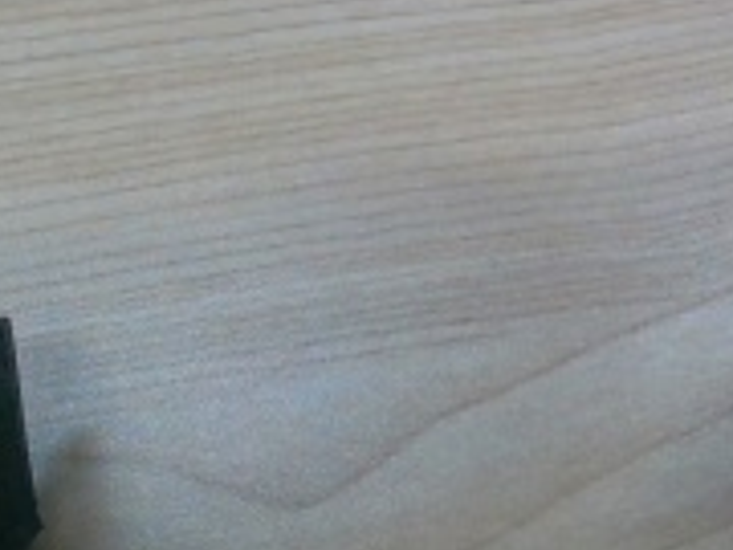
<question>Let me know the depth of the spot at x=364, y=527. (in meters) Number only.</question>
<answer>0.116</answer>
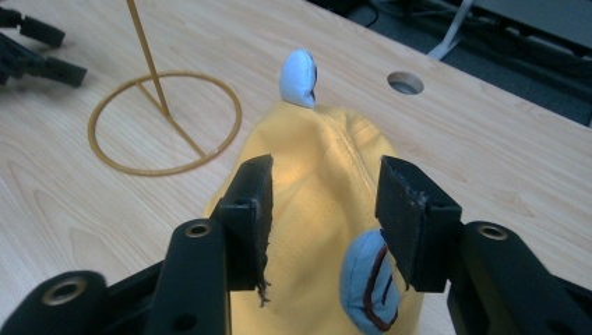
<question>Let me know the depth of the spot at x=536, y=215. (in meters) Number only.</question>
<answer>0.299</answer>
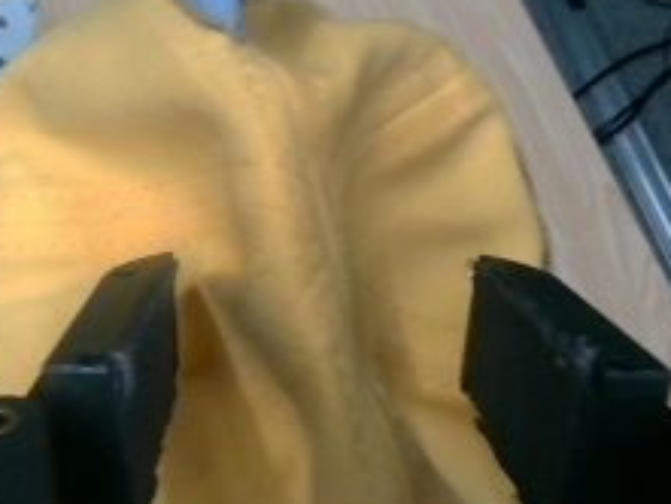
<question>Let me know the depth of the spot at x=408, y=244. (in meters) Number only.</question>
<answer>0.140</answer>
